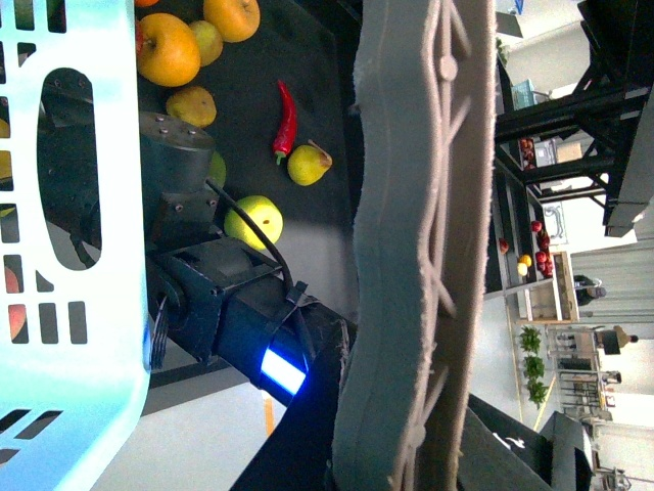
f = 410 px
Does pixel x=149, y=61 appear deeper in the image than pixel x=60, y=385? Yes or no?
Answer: yes
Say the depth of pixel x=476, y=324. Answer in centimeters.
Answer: Looks like 6.6 centimeters.
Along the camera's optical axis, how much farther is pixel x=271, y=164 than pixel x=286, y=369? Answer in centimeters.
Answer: My estimate is 47.3 centimeters.
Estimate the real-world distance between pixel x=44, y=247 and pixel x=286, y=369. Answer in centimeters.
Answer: That's roughly 14.6 centimeters.
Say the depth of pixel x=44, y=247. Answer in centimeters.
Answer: It's 21.6 centimeters away.
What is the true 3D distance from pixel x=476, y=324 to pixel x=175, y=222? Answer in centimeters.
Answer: Looks like 23.4 centimeters.
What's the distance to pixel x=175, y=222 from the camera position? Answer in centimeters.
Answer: That's 26.3 centimeters.
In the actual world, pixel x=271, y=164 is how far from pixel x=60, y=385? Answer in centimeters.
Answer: Approximately 52.5 centimeters.
